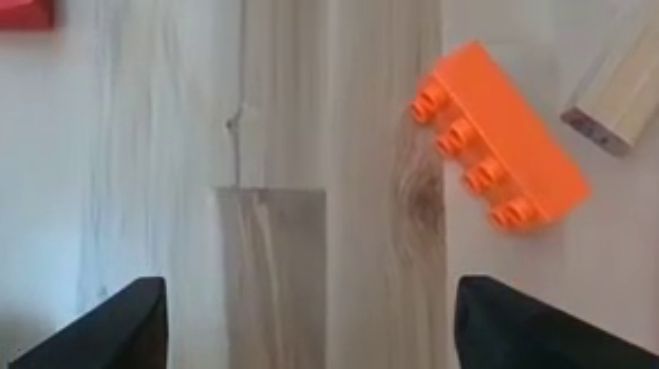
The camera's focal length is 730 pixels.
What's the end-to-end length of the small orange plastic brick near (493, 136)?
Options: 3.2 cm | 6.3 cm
6.3 cm
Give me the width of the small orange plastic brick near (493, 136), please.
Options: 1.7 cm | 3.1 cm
3.1 cm
